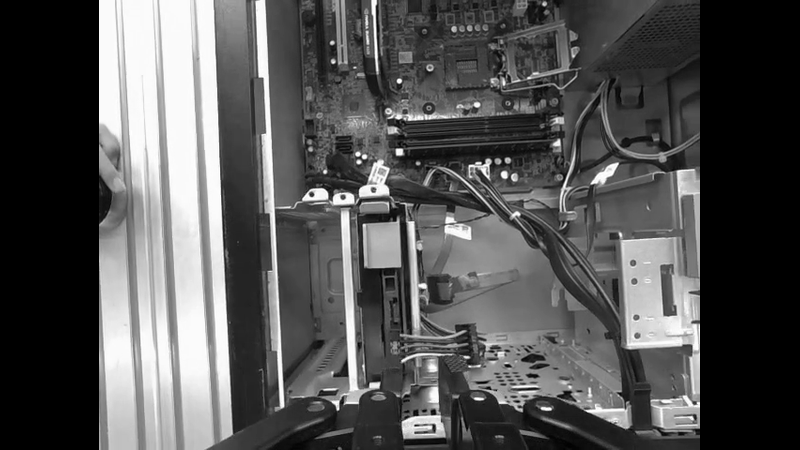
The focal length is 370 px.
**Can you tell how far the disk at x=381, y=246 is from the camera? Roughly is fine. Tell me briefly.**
Estimated at 214 millimeters.

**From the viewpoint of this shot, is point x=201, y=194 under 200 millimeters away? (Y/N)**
N.

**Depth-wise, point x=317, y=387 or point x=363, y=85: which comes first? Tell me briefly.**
Point x=317, y=387, it seems.

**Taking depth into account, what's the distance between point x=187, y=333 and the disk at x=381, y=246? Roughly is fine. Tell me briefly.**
Looks like 283 millimeters.

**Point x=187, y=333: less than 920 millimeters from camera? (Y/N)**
Y.

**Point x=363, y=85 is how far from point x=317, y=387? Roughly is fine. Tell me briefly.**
Roughly 270 millimeters.

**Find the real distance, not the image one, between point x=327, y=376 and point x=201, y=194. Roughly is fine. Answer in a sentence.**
The distance is about 245 millimeters.

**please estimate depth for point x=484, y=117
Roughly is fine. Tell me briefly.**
Roughly 345 millimeters.

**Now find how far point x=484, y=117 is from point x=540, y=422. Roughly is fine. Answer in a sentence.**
That's roughly 290 millimeters.

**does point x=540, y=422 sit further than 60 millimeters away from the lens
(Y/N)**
Y.

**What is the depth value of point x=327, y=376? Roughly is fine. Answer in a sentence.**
It's 248 millimeters away.

